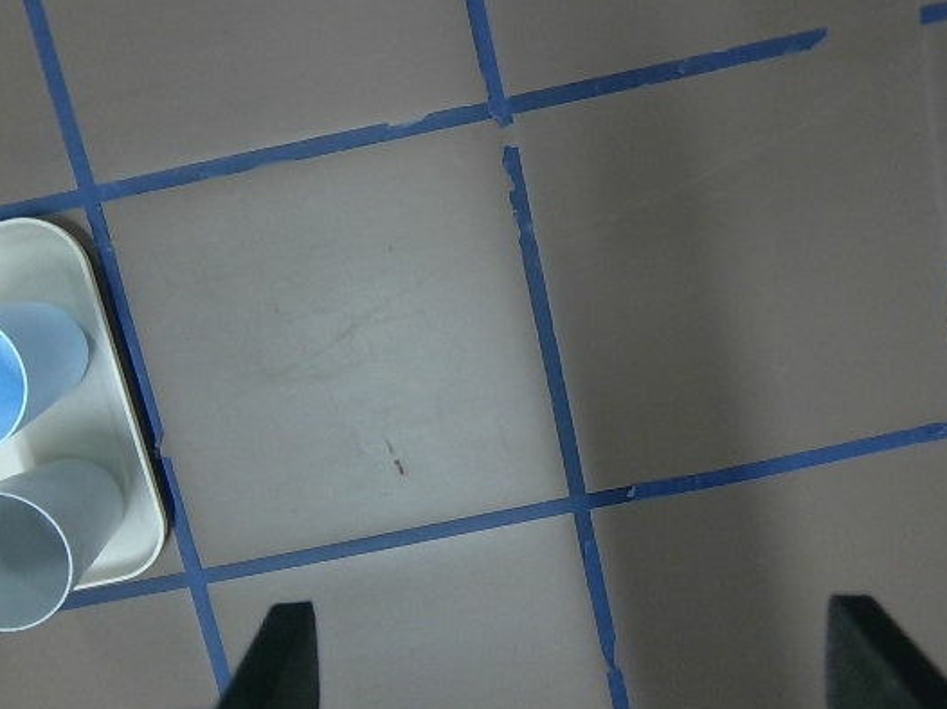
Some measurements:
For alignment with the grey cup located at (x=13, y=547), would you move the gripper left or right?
left
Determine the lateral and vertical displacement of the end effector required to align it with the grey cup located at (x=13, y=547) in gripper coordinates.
left by 0.292 metres, down by 0.109 metres
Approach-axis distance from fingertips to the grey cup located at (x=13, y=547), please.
0.300 metres
